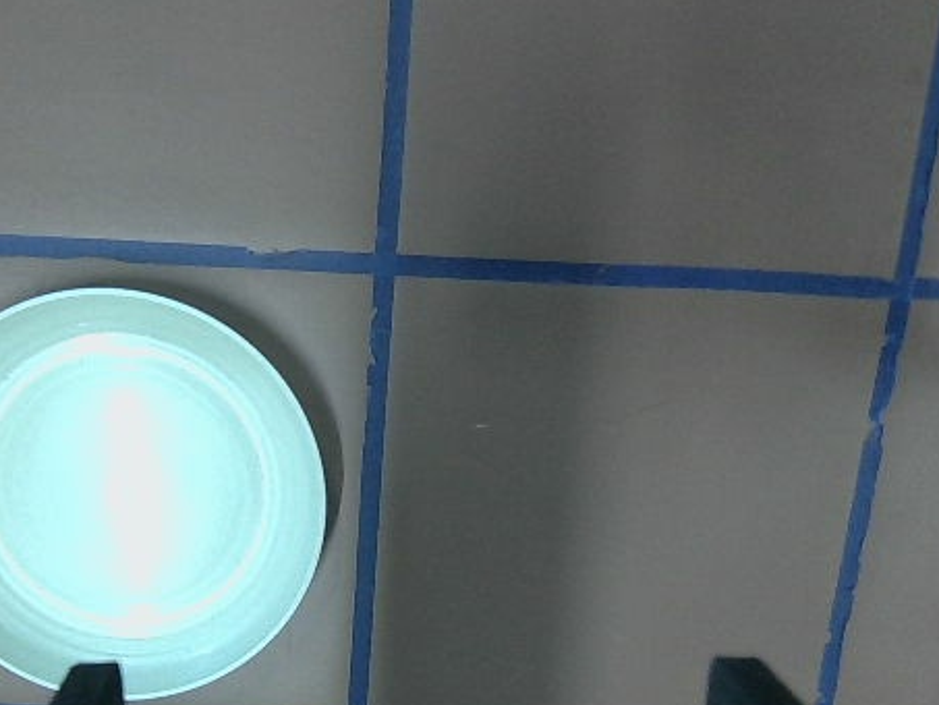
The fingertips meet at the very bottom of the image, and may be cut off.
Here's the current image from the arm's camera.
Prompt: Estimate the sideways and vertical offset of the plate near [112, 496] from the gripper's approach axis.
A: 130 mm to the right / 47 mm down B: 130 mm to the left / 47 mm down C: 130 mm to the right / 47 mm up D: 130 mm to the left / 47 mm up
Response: B

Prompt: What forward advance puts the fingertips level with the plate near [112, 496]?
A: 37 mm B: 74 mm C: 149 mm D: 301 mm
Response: D

